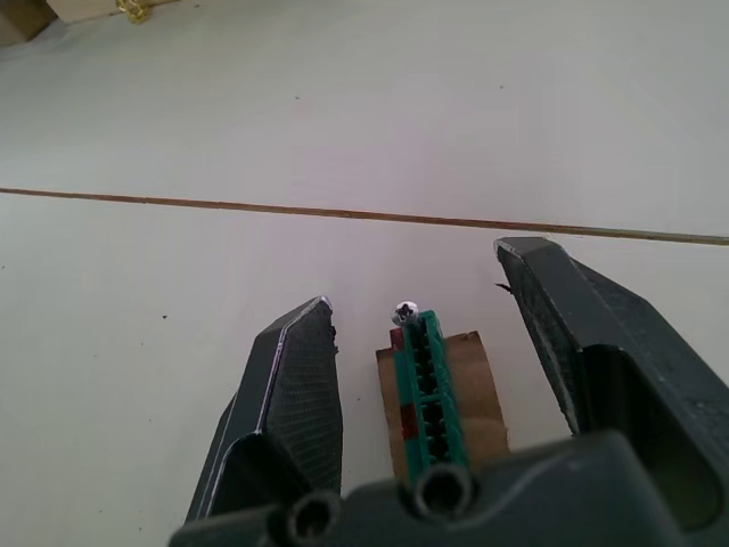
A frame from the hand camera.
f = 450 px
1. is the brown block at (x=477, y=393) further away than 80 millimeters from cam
Yes
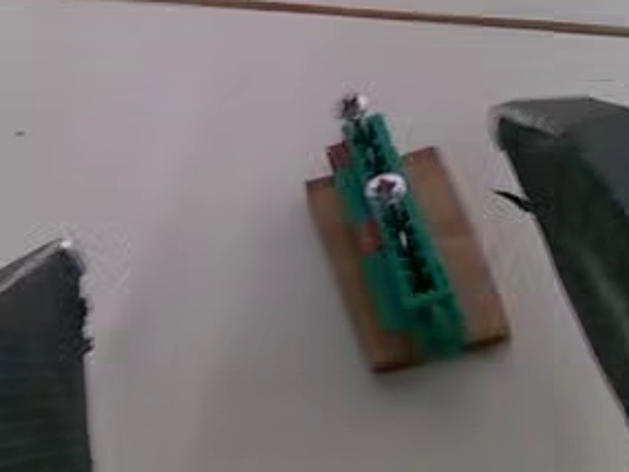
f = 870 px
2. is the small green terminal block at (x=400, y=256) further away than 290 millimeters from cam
No
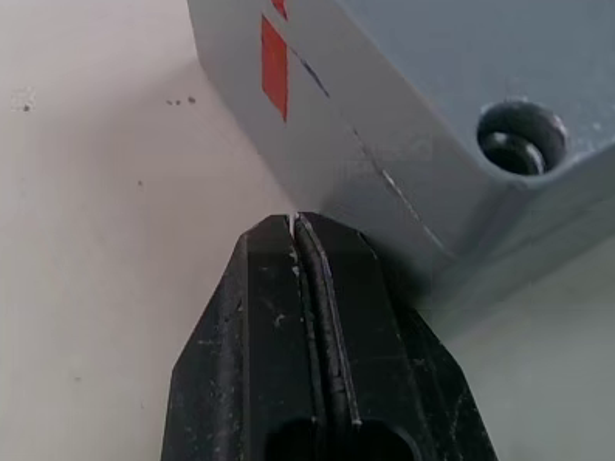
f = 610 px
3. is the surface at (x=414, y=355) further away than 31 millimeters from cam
Yes
